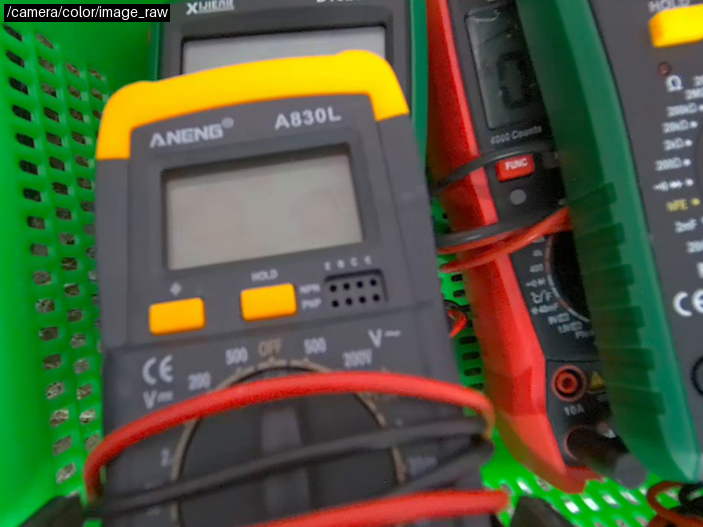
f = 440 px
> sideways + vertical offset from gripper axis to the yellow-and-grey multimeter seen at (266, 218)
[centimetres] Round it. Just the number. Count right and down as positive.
(-1, -6)
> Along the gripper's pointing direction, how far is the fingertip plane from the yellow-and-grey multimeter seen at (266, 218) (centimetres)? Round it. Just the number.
2
